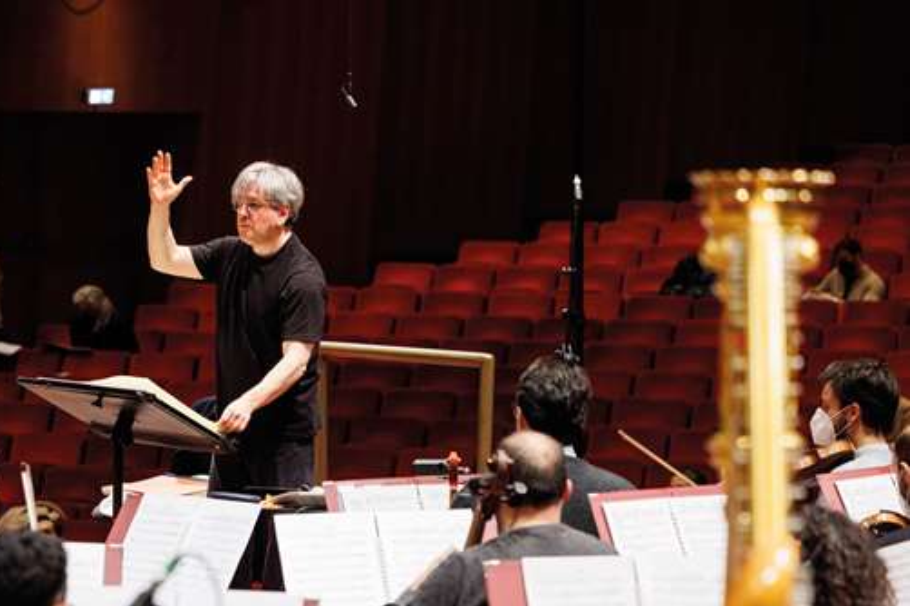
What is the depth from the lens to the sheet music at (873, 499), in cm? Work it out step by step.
Edge pixels: (836, 500), (898, 490)
Real size parallel to the image plane ≈ 16.5 cm
Size in pixels = √((898 − 836)² + (500 − 490)²) = 63 px
Focal length ≈ 4070 px
Depth = focal length × real size ÷ size in pixels = 4070 × 16.5 ÷ 63 = 1066.0 cm
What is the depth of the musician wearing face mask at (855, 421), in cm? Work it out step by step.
Edge pixels: (855, 357), (855, 470)
Real size parallel to the image plane ≈ 31.6 cm
Size in pixels = 470 − 357 = 113 px
Depth = focal length × real size ÷ size in pixels = 4070 × 31.6 ÷ 113 = 1138.2 cm
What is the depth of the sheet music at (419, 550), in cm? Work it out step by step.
Edge pixels: (375, 521), (471, 521)
Real size parallel to the image plane ≈ 21.8 cm
Size in pixels = 471 − 375 = 96 px
Depth = focal length × real size ÷ size in pixels = 4070 × 21.8 ÷ 96 = 924.2 cm
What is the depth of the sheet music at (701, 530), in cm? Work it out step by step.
Edge pixels: (700, 493), (700, 559)
Real size parallel to the image plane ≈ 15.0 cm
Size in pixels = 559 − 493 = 66 px
Depth = focal length × real size ÷ size in pixels = 4070 × 15.0 ÷ 66 = 925.0 cm
